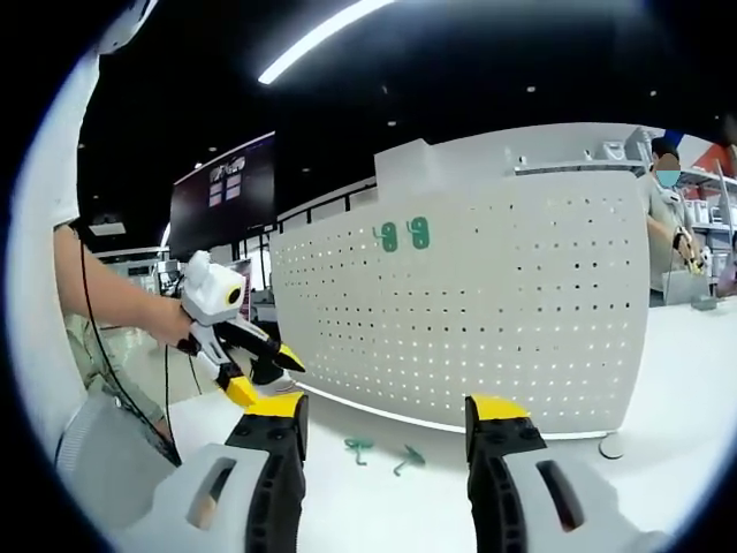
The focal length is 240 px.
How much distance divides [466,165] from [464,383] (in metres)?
2.82

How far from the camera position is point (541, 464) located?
4.2 cm

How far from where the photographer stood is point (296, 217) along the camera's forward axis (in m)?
4.70

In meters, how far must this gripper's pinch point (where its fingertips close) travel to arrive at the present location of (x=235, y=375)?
0.19

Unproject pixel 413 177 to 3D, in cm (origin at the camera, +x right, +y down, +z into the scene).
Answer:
(38.7, -130.6, 279.8)

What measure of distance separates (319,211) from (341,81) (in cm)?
288.2

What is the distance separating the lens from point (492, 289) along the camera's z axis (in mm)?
288

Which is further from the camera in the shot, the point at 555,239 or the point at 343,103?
the point at 343,103

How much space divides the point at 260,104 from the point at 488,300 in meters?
2.82

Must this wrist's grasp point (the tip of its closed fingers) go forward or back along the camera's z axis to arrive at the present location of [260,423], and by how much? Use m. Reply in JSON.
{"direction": "back", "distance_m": 0.058}

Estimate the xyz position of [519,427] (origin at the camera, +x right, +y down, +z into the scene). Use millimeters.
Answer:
(47, 50, 64)

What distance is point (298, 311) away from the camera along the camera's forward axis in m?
0.51

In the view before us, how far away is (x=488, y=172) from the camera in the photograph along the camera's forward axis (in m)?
2.38

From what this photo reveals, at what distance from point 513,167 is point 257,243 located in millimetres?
5289

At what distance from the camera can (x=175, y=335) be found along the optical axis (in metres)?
0.22

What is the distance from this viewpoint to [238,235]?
686 mm

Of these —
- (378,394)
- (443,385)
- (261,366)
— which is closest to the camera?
(443,385)

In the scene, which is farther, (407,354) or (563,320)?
(407,354)

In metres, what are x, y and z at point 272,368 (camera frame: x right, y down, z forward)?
(-0.316, 0.242, 0.620)

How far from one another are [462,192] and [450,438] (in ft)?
1.19

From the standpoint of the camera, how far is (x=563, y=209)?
8.80 inches

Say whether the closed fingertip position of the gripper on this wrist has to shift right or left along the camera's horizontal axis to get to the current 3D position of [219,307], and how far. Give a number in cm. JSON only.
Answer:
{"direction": "left", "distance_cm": 20.4}

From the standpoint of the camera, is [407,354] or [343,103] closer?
[407,354]

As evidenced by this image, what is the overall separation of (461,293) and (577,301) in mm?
158

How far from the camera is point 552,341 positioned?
0.815ft

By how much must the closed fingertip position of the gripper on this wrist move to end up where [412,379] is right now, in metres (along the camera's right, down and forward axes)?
(0.037, 0.098, 0.241)

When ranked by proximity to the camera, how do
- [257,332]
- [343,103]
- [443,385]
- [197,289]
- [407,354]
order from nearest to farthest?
[197,289] → [257,332] → [443,385] → [407,354] → [343,103]
